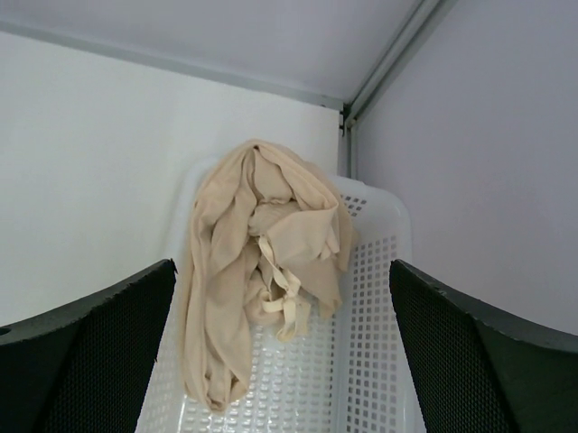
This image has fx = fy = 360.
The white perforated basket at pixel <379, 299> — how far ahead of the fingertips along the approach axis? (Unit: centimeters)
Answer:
Something like 11.7 cm.
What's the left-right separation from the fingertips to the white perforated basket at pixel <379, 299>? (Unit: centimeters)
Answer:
From here, 11.2 cm to the right.
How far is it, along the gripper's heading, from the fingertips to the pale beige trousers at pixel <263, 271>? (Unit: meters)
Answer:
Around 0.133 m to go.
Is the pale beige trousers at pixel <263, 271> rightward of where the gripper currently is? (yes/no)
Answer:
no
